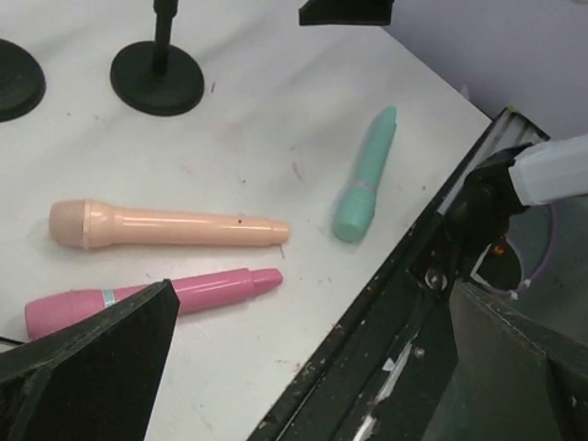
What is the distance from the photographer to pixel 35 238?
1.603ft

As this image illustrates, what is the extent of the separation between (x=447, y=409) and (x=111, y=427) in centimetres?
49.3

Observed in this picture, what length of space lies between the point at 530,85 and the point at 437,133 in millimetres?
189

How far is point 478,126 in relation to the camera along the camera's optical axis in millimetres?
774

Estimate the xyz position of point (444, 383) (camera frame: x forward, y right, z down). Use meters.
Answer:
(0.538, 0.171, 0.185)

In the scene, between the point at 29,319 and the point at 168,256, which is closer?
the point at 29,319

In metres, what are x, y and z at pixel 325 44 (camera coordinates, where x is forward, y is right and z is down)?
(0.754, 0.050, -0.271)

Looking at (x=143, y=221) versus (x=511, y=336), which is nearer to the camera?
(x=511, y=336)

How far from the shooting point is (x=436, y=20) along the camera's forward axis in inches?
31.39

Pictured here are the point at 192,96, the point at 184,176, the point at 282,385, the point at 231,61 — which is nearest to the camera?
the point at 282,385

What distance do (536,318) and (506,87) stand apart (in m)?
0.40

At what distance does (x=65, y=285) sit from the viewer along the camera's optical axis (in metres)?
0.48

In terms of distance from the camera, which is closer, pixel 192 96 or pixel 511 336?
pixel 511 336

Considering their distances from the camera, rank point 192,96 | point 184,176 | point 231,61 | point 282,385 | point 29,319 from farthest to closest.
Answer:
point 231,61, point 192,96, point 184,176, point 282,385, point 29,319

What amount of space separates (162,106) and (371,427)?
43.1 centimetres

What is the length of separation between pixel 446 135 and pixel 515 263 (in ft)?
0.73

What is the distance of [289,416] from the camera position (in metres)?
0.48

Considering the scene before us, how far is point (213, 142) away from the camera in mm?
605

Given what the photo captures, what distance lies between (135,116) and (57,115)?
80mm

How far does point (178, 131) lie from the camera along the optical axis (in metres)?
0.60

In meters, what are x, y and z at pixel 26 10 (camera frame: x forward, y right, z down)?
(0.615, -0.320, -0.252)

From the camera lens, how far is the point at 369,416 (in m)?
0.50

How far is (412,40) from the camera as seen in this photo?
33.27 inches
